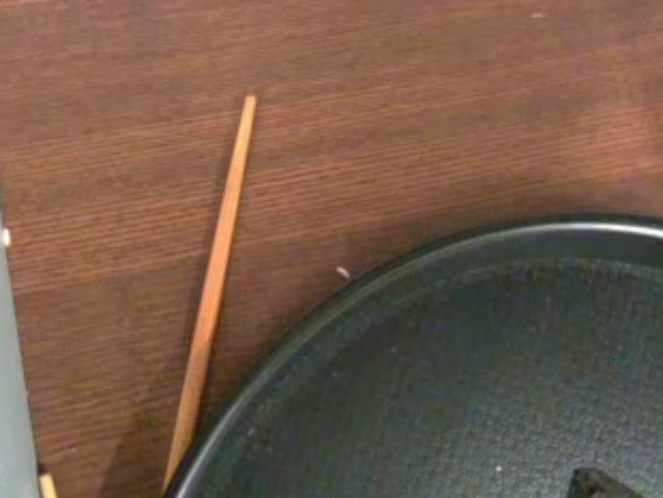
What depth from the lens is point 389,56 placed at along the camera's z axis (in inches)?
12.51

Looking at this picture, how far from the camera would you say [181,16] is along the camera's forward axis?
1.006 feet

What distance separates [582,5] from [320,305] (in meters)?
0.199

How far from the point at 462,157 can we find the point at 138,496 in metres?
0.194

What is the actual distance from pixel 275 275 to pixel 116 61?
11.6 cm

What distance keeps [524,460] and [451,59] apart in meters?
0.177

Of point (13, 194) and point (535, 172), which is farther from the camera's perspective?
point (535, 172)

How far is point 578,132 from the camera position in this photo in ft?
1.061

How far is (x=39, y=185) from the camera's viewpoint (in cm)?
27.9

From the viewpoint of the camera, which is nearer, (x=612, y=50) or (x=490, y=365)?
(x=490, y=365)

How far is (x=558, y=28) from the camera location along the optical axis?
1.099 ft

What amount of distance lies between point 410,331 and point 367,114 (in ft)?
0.318

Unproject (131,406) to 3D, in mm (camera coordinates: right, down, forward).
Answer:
(-77, 61, 264)

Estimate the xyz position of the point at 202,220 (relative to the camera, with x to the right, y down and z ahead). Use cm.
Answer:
(-5.4, -1.2, 28.7)

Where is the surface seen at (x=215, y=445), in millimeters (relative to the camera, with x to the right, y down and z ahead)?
(-42, 71, 248)

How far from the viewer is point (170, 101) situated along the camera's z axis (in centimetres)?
29.6

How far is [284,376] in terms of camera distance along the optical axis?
0.265 metres

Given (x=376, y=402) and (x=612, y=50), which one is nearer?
(x=376, y=402)

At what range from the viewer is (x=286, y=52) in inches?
12.22

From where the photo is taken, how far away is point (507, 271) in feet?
0.971

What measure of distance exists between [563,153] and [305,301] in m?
0.135
